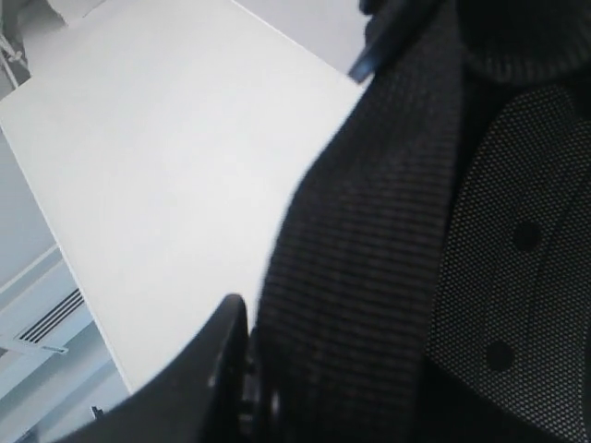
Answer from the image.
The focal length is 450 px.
Point (482, 231) from point (545, 298), distance, in cm? Number only.
3.5
Please report the distance between the lens and point (545, 298). Report lengths in cm. Number only.
17.2
Given point (383, 385) and point (574, 239), return the one closer to the camera.
point (383, 385)
How far back from the lens is point (477, 285), in cm? Number only.
17.2
Which is nearer to the camera, would you say: point (330, 343) or point (482, 231)?
point (330, 343)
